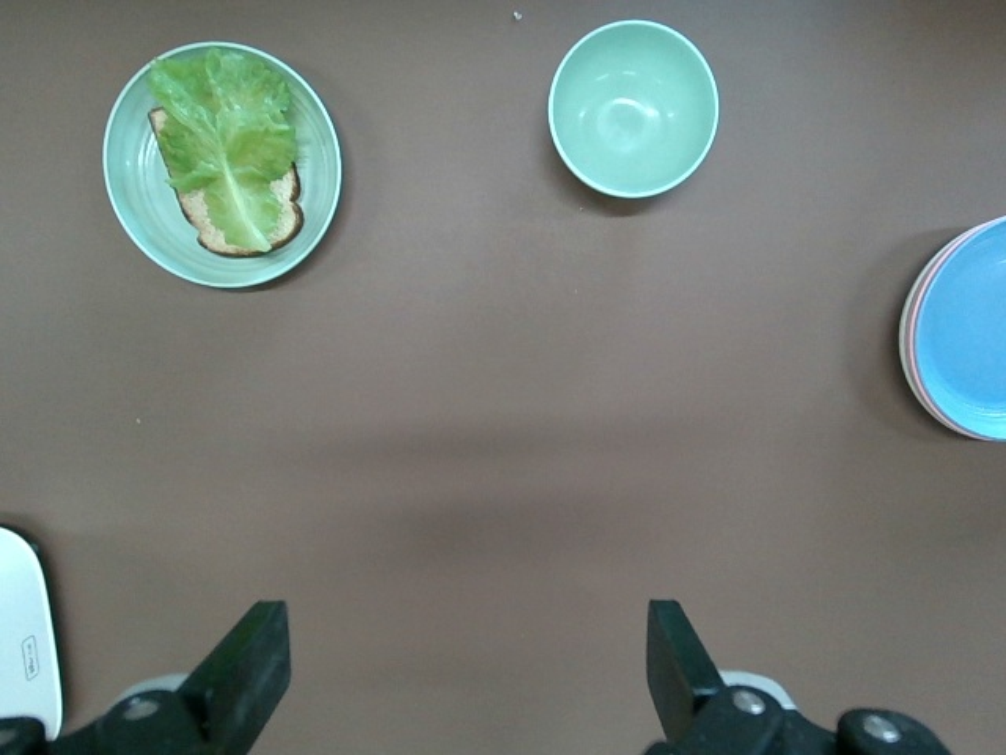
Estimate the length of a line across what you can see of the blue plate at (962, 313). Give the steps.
Actual span ≈ 15.5 cm
Edge pixels: (960, 247), (960, 425)
Span in pixels = 425 − 247 = 178 px
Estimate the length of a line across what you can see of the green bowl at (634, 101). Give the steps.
Actual span ≈ 13.4 cm
Edge pixels: (549, 109), (717, 109)
Span in pixels = 717 − 549 = 168 px
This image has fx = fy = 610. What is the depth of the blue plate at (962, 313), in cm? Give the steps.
Depth = focal length × actual span ÷ span in pixels = 610 × 15.5 ÷ 178 = 53.1 cm
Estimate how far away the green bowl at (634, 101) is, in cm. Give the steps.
Depth = focal length × actual span ÷ span in pixels = 610 × 13.4 ÷ 168 = 48.7 cm
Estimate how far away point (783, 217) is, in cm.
53.9
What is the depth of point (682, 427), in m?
0.560
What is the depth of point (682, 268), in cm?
54.3
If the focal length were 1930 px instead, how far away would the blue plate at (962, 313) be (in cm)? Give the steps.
Depth = focal length × actual span ÷ span in pixels = 1930 × 15.5 ÷ 178 = 168.1 cm
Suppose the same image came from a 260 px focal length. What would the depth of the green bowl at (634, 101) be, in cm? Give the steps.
Depth = focal length × actual span ÷ span in pixels = 260 × 13.4 ÷ 168 = 20.7 cm
